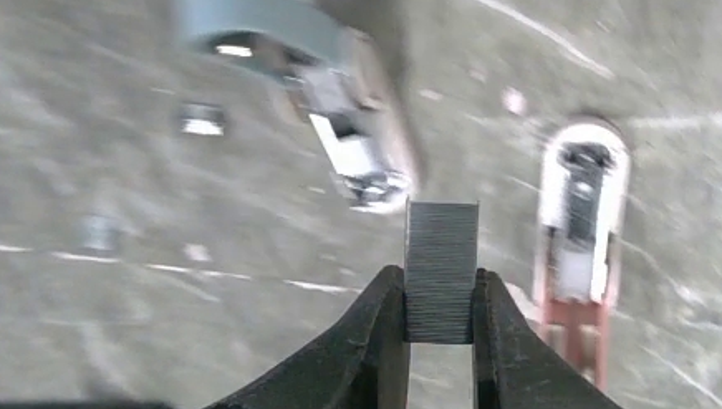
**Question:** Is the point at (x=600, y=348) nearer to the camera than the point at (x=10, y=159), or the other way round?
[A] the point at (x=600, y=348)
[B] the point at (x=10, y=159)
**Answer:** A

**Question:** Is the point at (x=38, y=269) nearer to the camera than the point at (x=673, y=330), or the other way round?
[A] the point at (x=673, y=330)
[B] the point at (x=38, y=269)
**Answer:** A

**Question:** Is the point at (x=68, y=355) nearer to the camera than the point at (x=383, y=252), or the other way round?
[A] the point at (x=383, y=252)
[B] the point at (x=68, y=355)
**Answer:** A

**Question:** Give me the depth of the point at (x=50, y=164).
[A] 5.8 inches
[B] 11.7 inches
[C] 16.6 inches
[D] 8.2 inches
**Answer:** B

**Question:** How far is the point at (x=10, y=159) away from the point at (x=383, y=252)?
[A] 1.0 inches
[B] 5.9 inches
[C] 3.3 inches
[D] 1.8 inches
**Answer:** B

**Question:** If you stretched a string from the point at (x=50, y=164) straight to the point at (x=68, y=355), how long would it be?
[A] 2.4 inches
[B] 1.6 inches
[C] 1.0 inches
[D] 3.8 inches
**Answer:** D

